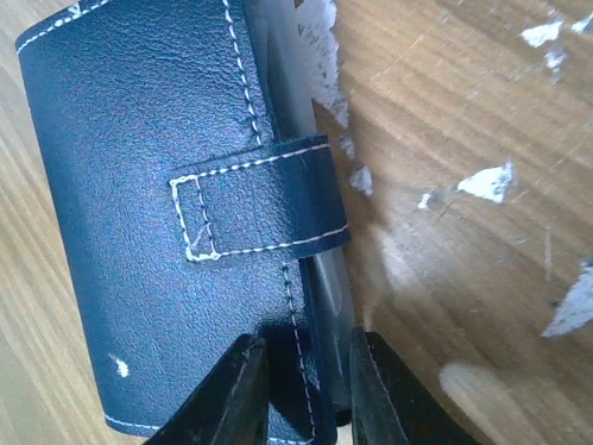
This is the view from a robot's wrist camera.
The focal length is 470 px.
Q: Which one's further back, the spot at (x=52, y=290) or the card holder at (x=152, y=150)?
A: the spot at (x=52, y=290)
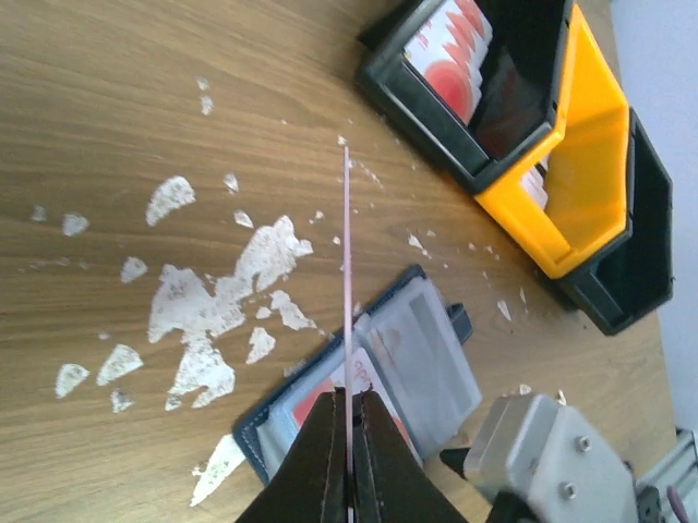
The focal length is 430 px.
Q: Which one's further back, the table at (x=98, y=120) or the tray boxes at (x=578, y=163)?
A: the tray boxes
